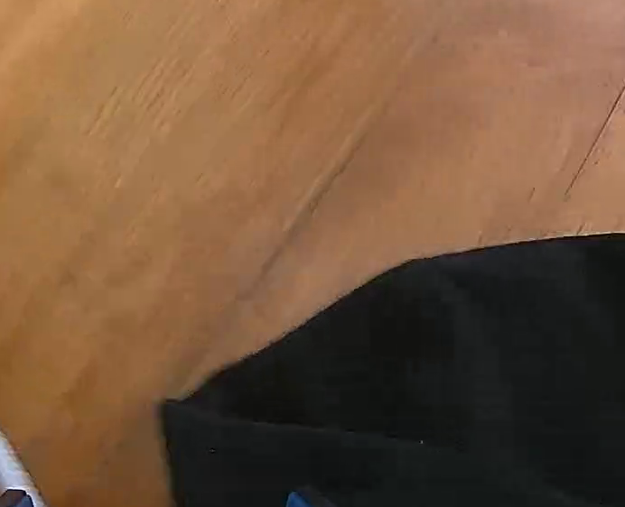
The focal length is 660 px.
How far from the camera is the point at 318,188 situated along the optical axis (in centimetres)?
19.9

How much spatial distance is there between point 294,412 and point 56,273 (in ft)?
0.315

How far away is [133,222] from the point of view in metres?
0.212

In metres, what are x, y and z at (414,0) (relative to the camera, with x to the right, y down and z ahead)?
(0.038, -0.086, 0.218)

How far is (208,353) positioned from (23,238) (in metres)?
0.088

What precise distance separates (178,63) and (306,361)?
121 mm

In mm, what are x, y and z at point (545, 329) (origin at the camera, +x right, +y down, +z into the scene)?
(62, 18, 167)

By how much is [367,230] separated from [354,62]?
6.0cm

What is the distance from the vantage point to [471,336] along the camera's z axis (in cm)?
17.1

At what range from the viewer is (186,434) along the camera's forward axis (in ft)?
0.589

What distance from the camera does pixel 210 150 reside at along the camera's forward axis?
215mm

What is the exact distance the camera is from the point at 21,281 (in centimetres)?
21.5

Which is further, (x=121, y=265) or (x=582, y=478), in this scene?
(x=121, y=265)

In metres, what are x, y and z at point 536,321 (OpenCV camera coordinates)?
(0.059, 0.016, 0.169)

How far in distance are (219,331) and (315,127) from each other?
70 mm

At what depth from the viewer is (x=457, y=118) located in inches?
7.73

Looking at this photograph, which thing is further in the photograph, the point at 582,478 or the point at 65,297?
the point at 65,297

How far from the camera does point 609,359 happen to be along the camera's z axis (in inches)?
6.29

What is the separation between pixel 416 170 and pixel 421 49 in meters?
0.045

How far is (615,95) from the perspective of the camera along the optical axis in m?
0.187
